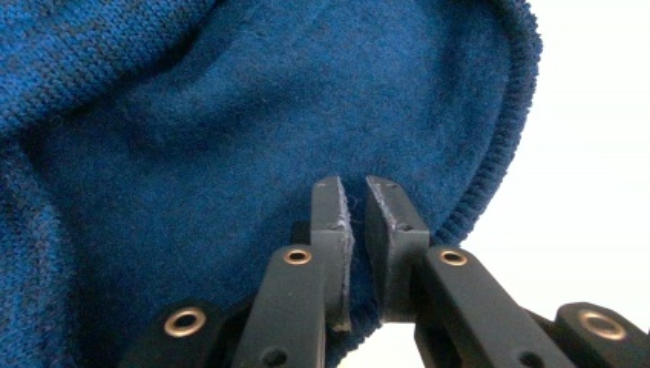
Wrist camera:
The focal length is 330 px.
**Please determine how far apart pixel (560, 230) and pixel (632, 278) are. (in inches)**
Approx. 1.3 inches

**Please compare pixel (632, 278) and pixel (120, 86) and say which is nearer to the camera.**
Pixel (120, 86)

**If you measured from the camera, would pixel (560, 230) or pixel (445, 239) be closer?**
Pixel (445, 239)

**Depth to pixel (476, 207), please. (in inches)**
Approx. 3.9 inches

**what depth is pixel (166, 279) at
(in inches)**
Approx. 3.9 inches

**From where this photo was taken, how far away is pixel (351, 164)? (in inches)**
Approx. 4.4 inches

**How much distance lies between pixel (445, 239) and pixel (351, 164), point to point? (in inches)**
Approx. 1.5 inches

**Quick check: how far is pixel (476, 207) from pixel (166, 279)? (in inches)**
Approx. 3.7 inches

